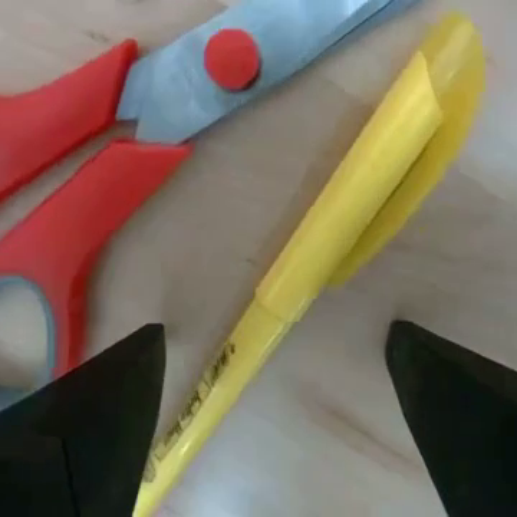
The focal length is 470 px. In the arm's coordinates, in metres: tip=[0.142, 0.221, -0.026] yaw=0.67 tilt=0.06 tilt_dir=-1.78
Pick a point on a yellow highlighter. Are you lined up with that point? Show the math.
Yellow highlighter: at (407, 148)
Spot straight below the gripper: (276, 340)
Offset right in the picture: about 0.019 m
Offset up in the picture: about 0.047 m
Picture right, in the arm's axes = (cos(yaw), sin(yaw)) = (cos(0.67), sin(0.67)) = (0.784, 0.621)
Picture up, in the arm's axes = (-sin(yaw), cos(yaw)) = (-0.621, 0.784)
Move = offset right * picture right + offset up * picture up = 0.019 * (0.784, 0.621) + 0.047 * (-0.621, 0.784) = (-0.014, 0.049) m
Goal = tip + move = (0.142, 0.221) + (-0.014, 0.049) = (0.128, 0.270) m
Length of the move = sqrt((-0.014)^2 + 0.049^2) = 0.051 m
Lined up (within 0.02 m)? 0.051 >= 0.02, so no
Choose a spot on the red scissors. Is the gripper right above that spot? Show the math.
Red scissors: at (174, 91)
Spot straight below the gripper: (276, 340)
Offset right in the picture: about -0.020 m
Offset up in the picture: about 0.055 m
Picture right, in the arm's axes = (cos(yaw), sin(yaw)) = (cos(0.67), sin(0.67)) = (0.784, 0.621)
Picture up, in the arm's axes = (-sin(yaw), cos(yaw)) = (-0.621, 0.784)
Move = offset right * picture right + offset up * picture up = -0.020 * (0.784, 0.621) + 0.055 * (-0.621, 0.784) = (-0.050, 0.031) m
Goal = tip + move = (0.142, 0.221) + (-0.050, 0.031) = (0.092, 0.252) m
Length of the move = sqrt((-0.050)^2 + 0.031^2) = 0.059 m
Lined up (within 0.02 m)? 0.059 >= 0.02, so no
